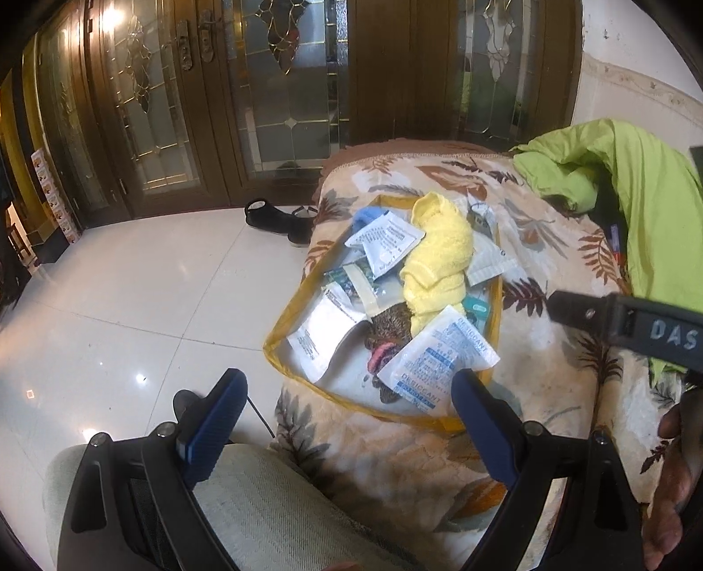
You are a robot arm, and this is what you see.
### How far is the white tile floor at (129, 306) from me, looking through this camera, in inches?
About 33.2 in.

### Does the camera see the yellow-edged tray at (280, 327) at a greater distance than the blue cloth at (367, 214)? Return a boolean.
False

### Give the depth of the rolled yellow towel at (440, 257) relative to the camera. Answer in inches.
About 9.3 in.

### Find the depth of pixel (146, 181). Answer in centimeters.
About 118.8 cm.

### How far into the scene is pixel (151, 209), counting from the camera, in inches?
About 51.6 in.

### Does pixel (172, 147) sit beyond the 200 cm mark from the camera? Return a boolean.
False

